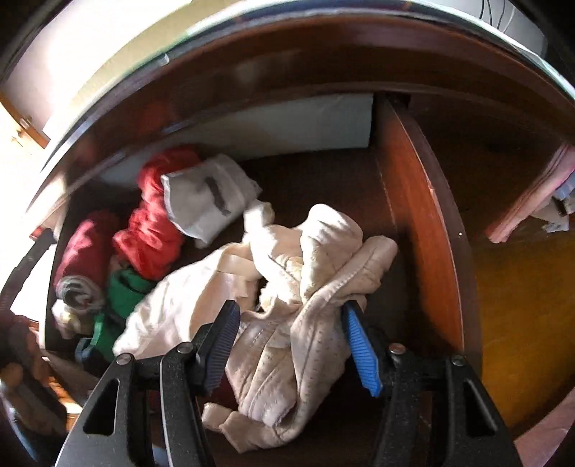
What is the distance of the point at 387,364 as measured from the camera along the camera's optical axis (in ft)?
0.21

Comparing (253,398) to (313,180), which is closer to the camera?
(253,398)

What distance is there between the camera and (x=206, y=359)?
67mm

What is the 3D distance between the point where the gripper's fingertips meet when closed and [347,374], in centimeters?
6.6

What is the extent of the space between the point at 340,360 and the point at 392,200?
130 millimetres

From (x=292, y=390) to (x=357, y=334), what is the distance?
43mm

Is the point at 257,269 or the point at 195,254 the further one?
the point at 195,254

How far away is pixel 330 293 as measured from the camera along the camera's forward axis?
0.10 m

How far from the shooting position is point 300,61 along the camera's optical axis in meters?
0.07

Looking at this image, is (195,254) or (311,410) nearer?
(311,410)

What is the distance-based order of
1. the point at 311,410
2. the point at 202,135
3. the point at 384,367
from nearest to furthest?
the point at 384,367, the point at 311,410, the point at 202,135

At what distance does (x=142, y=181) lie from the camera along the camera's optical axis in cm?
16.8

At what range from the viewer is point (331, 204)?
7.16 inches

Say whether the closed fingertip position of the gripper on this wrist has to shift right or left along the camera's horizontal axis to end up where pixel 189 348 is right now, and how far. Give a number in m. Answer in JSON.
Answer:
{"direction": "left", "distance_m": 0.038}

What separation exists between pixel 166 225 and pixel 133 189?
0.12 m

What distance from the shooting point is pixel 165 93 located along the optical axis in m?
0.08

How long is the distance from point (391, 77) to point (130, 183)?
28.3cm

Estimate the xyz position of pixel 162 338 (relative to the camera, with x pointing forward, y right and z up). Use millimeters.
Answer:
(132, -93, -66)

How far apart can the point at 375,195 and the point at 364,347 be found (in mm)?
138

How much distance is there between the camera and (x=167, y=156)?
0.17m

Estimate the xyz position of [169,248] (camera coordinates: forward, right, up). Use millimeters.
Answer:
(176, -107, -1)

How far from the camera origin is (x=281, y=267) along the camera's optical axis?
11.8 cm

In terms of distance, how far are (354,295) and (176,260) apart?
0.16 meters

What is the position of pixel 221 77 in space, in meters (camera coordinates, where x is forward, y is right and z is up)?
(0.078, -0.033, 0.081)

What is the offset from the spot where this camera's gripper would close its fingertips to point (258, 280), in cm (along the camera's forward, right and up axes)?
(1.4, -2.2, 1.5)

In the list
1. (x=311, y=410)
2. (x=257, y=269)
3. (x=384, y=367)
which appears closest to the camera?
(x=384, y=367)

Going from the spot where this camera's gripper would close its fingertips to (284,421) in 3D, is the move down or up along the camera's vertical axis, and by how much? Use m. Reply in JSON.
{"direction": "down", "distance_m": 0.053}
